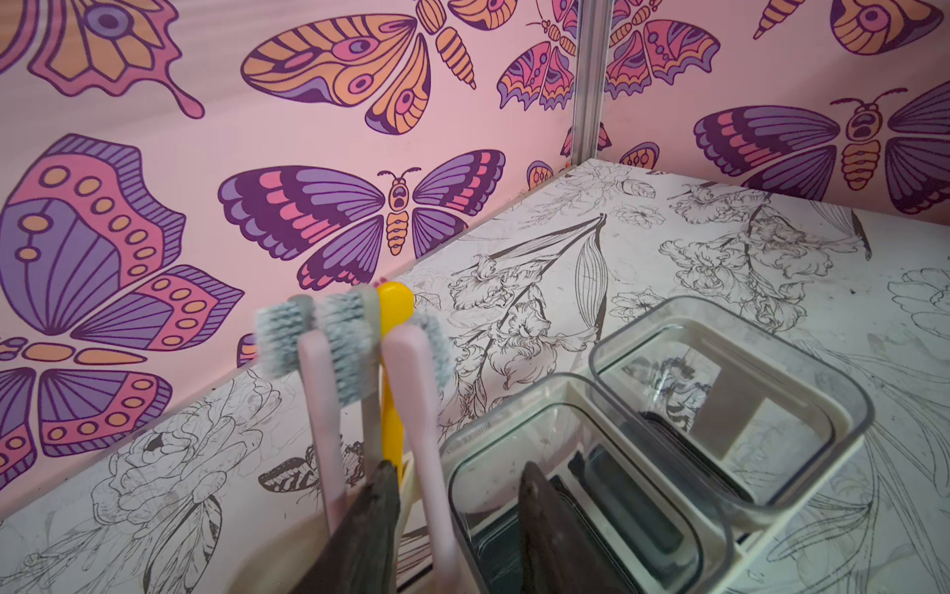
Operator: If the end effector travels 4 cm straight along where it's pointed, does it stop short of the yellow toothbrush at x=397, y=300? Answer in JSON.
Robot: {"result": false}
Operator: In the gripper's own frame, what's the up/down move from the current aim to the yellow toothbrush at x=397, y=300? In centimetres, please. No need to be exact. Answer in JSON. Count down as positive.
Robot: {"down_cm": -4}
Operator: Left or right: which way must the jaws travel to line up with the yellow toothbrush at x=397, y=300? Answer in JSON.
Robot: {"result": "left"}
